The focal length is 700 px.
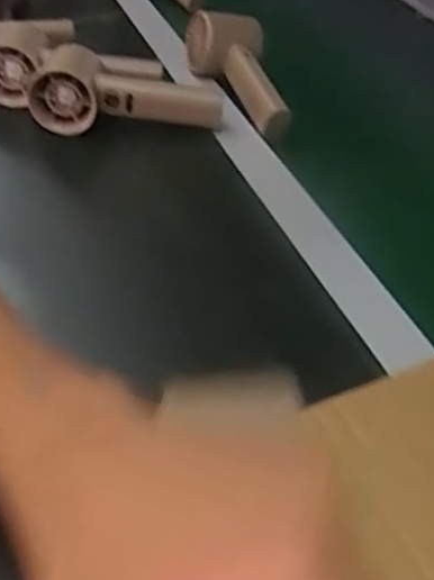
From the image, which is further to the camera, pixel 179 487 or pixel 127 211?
pixel 127 211

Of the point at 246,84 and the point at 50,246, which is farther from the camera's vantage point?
the point at 246,84

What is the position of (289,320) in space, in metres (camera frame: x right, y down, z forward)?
(0.046, 0.019, 0.451)

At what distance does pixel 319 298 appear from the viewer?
1.446 feet

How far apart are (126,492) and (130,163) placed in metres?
0.377

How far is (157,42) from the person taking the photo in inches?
30.94

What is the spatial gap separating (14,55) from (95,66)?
0.227 feet

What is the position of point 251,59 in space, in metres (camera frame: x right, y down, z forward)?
(0.030, -0.207, 0.625)

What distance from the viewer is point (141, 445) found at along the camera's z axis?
8.99 inches

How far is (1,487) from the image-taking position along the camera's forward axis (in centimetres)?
23.2

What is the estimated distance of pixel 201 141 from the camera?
581 mm

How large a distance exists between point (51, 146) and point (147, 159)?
3.74 inches

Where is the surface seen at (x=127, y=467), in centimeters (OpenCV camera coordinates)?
(-2.8, 5.6, 22.2)

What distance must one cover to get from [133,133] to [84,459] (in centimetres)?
39.4

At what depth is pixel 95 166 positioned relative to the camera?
1.837ft

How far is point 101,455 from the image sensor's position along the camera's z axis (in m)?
0.227

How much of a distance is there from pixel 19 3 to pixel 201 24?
0.802 ft

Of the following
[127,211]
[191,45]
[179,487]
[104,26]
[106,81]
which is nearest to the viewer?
[179,487]

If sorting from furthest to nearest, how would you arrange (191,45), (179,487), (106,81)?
(191,45), (106,81), (179,487)

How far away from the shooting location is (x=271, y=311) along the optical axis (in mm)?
455

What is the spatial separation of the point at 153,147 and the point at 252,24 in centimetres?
17.6

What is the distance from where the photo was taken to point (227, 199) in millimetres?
513

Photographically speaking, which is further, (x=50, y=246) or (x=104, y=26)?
(x=104, y=26)
